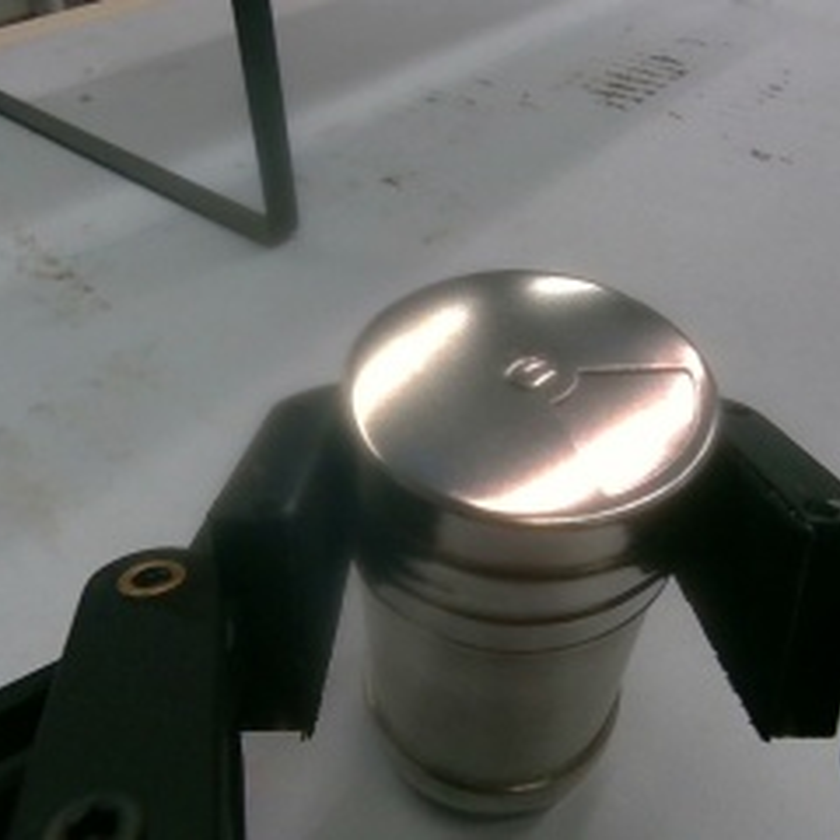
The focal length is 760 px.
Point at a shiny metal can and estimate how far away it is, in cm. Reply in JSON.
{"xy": [533, 393], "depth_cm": 8.1}
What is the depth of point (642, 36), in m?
0.395
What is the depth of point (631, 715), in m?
0.137
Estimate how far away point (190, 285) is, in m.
0.231
